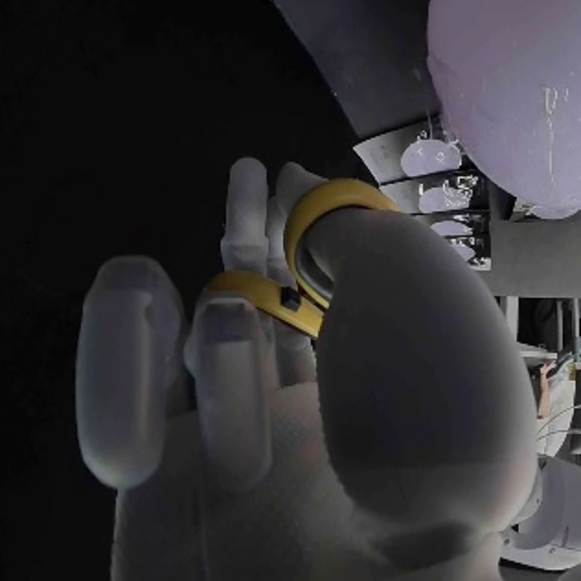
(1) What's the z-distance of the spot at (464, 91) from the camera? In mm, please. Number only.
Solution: 93
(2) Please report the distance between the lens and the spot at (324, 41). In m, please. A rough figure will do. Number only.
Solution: 0.21
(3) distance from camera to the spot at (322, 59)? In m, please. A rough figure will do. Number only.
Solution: 0.23
